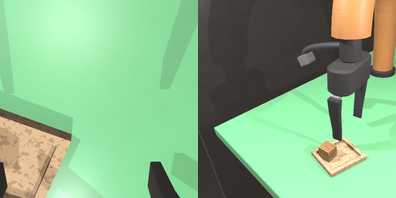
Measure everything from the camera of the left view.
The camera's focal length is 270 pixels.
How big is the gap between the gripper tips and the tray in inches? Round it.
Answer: Approx. 2 in.
